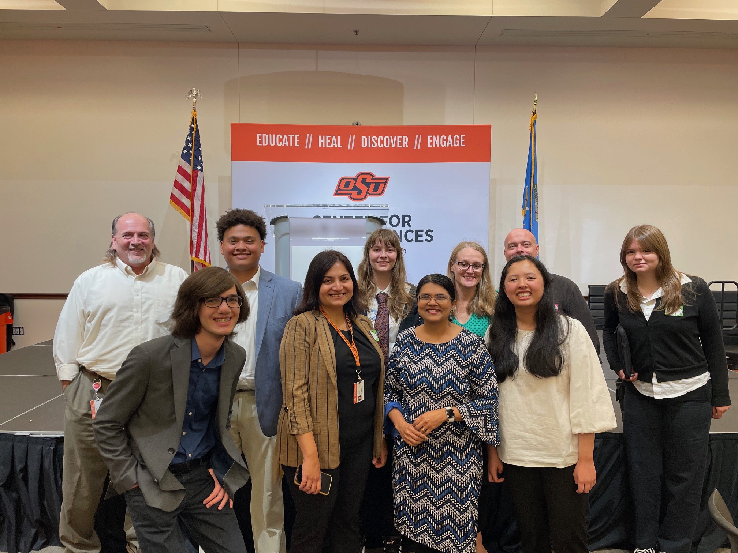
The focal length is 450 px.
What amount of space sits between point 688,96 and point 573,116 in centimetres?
159

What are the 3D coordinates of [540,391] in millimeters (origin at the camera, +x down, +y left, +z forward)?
(460, -685, 1800)

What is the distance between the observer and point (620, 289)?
237cm

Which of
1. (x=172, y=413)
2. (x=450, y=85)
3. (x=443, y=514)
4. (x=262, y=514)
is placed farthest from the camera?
(x=450, y=85)

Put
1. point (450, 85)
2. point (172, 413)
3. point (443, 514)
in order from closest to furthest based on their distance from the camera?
point (172, 413), point (443, 514), point (450, 85)

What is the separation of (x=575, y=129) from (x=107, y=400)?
6.40 meters

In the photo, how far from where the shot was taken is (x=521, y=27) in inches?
218

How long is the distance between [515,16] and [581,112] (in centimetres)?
165

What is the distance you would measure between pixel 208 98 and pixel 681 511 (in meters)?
6.37

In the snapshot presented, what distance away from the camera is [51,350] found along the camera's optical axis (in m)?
5.33

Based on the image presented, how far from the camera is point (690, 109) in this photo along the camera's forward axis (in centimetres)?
612

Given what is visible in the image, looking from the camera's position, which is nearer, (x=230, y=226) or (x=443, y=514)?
(x=443, y=514)

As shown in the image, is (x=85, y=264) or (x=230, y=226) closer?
(x=230, y=226)

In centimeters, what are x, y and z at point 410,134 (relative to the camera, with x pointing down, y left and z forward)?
(-165, -49, 522)

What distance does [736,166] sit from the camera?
6164 millimetres

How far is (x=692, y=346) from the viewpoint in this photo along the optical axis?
7.06 feet

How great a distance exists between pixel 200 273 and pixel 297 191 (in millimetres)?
3834

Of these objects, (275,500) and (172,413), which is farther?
(275,500)

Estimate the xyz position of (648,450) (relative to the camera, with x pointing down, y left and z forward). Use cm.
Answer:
(86, -137, 221)

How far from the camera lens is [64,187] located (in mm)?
6035

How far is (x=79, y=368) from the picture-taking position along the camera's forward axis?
2188 millimetres

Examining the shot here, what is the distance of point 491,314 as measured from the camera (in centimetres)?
228

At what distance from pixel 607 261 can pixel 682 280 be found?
436 cm
